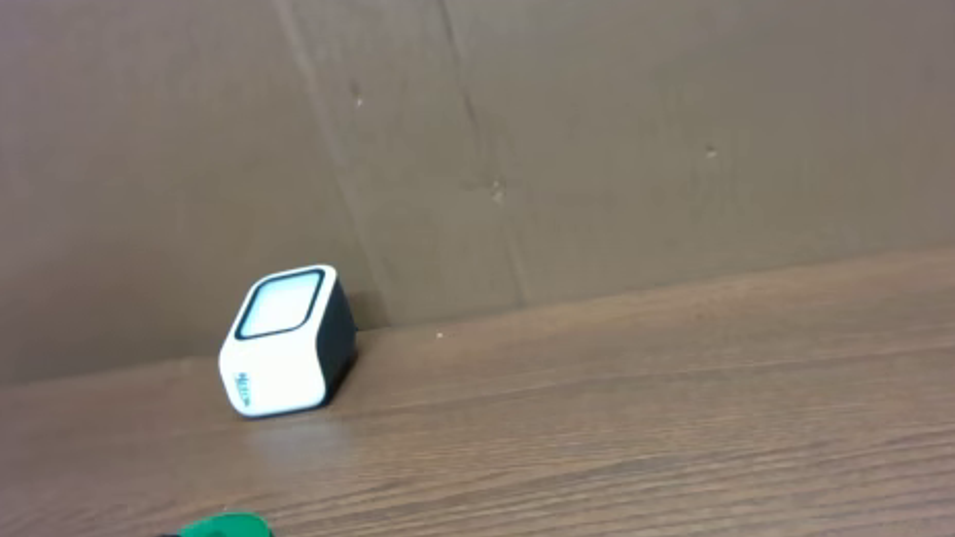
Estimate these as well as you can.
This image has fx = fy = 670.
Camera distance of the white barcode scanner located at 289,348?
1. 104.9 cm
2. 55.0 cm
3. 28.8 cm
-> 2
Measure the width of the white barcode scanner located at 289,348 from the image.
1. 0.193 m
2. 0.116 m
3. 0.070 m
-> 2
